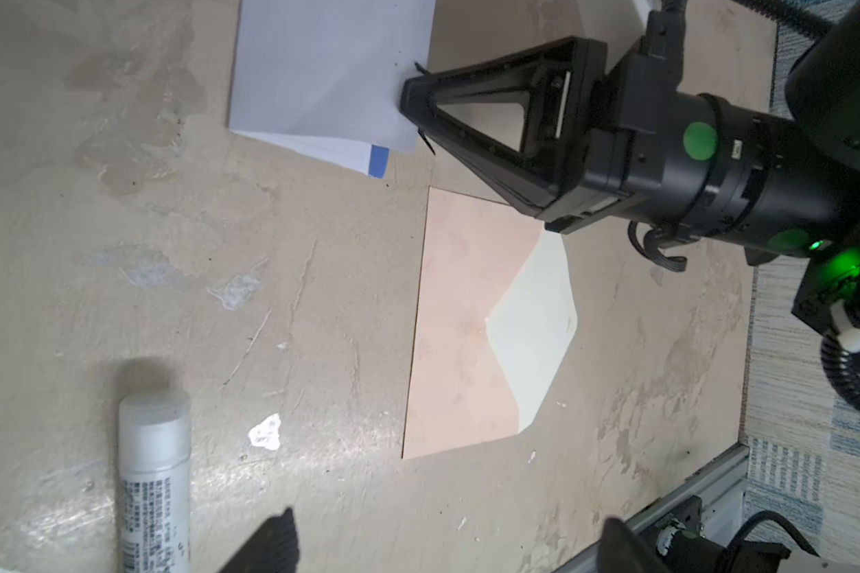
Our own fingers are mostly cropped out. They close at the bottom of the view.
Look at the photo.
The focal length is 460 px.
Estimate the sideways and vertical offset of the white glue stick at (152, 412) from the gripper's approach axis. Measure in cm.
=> left by 11.3 / down by 3.7
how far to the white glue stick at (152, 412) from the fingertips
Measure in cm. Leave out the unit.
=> 14.4
